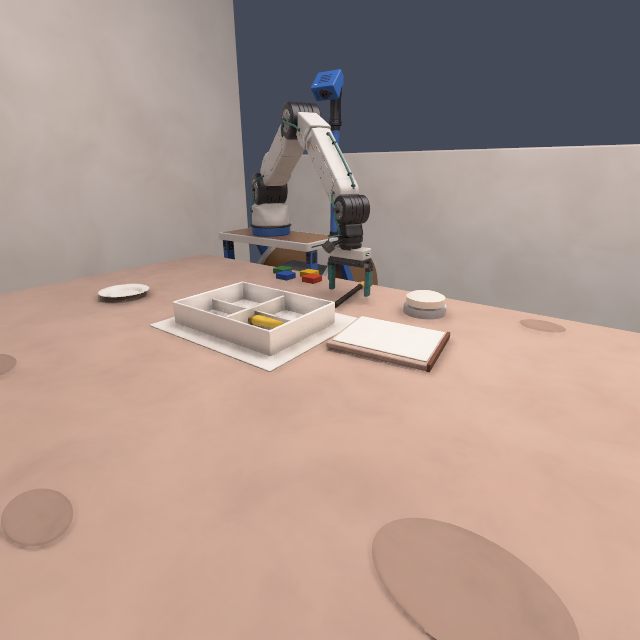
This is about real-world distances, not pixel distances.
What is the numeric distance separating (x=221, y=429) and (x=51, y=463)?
0.706 ft

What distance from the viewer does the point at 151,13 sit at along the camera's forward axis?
6.768 ft

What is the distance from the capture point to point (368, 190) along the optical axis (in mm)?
2587

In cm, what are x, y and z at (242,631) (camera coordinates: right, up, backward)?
(-6.4, -25.6, -32.3)

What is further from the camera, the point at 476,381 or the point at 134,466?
the point at 476,381

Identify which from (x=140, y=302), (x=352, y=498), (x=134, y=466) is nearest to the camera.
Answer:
(x=352, y=498)

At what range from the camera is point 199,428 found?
22.73 inches

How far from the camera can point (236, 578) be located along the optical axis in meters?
0.365

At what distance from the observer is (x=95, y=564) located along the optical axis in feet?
1.241

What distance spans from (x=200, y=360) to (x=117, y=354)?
181 mm

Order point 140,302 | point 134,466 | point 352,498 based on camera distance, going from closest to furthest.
1. point 352,498
2. point 134,466
3. point 140,302

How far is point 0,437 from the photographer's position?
559 mm

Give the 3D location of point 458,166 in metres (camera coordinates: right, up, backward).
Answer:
(0.781, 0.865, -2.217)

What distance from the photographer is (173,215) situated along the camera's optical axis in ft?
7.902

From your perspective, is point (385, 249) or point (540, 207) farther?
point (385, 249)

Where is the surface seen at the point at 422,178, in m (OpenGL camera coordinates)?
(0.614, 0.847, -2.356)

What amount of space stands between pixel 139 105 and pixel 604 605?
2563mm

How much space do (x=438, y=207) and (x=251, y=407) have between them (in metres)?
2.070

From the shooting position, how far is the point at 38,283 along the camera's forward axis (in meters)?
1.906

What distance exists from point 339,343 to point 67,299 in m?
0.861

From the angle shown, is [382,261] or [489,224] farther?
[382,261]

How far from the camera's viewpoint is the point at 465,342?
0.863 m

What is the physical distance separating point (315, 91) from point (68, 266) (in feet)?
4.886
